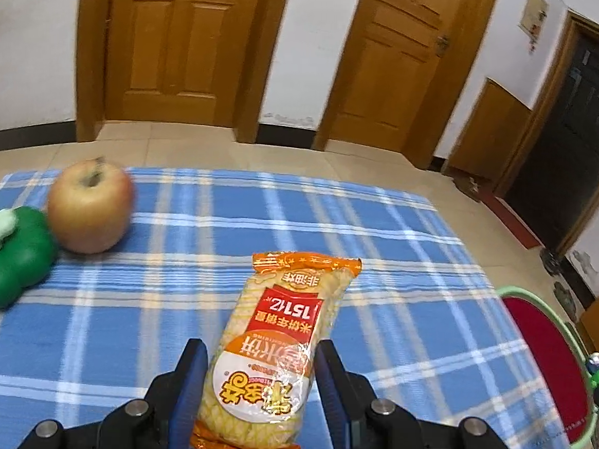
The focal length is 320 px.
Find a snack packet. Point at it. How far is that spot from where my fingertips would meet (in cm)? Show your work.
Where the fingertips would meet: pixel (263, 349), depth ≈ 13.1 cm
Snack packet: pixel (273, 359), depth ≈ 11.0 cm
Forward = object depth − fingertip depth = 11.0 − 13.1 = -2.1 cm
Right of the fingertips ≈ 0.4 cm
Down from the fingertips ≈ -0.2 cm
Distance = √(forward² + right² + down²) = √((-2.1)² + 0.4² + (-0.2)²) = 2.1 cm
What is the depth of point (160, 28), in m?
1.264
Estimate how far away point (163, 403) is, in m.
0.077
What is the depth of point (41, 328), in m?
0.161
